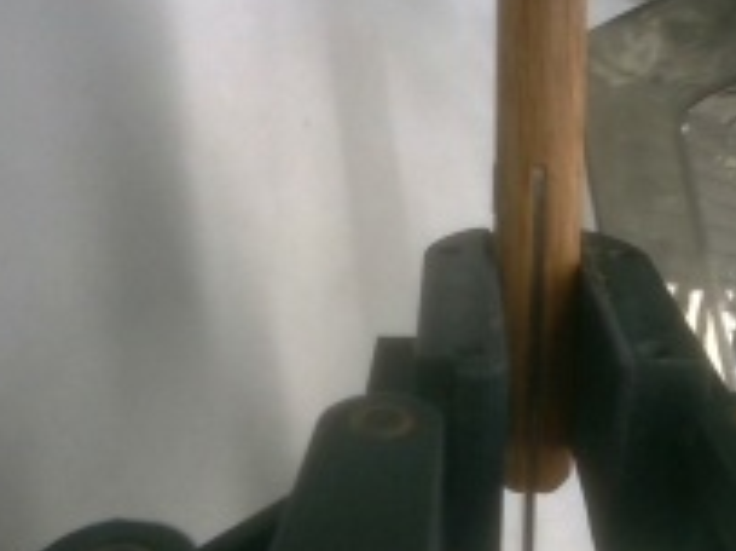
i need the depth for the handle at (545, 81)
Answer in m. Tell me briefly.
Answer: It's 0.078 meters away.
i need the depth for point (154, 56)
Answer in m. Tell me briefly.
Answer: It's 0.126 meters away.
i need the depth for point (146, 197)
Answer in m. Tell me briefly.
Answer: It's 0.119 meters away.
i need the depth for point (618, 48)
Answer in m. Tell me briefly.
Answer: It's 0.208 meters away.
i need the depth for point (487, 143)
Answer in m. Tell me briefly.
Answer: It's 0.188 meters away.
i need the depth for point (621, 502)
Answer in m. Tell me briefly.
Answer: It's 0.073 meters away.
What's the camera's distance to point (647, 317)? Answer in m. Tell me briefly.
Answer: Depth: 0.077 meters.
